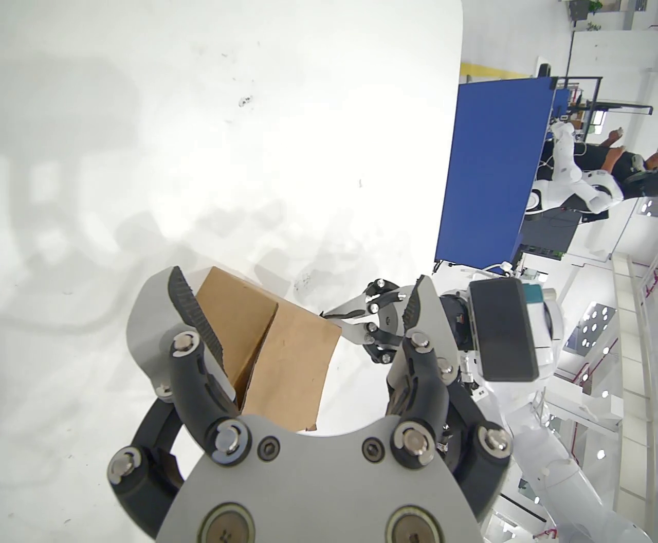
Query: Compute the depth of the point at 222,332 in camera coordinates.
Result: Approx. 6 inches.
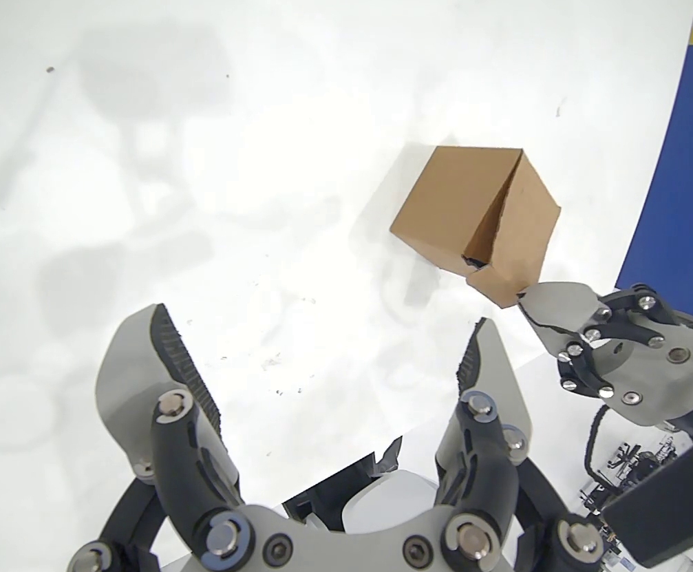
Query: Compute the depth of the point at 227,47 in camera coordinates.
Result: Approx. 7 inches.
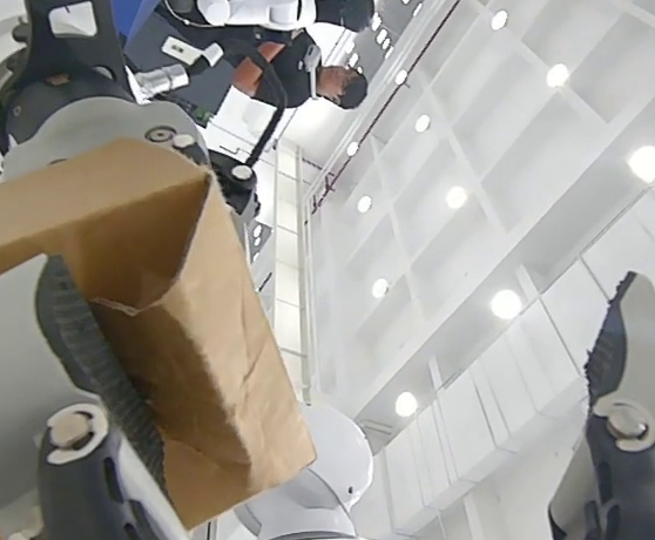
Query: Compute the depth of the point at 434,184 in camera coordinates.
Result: Approx. 291 inches.
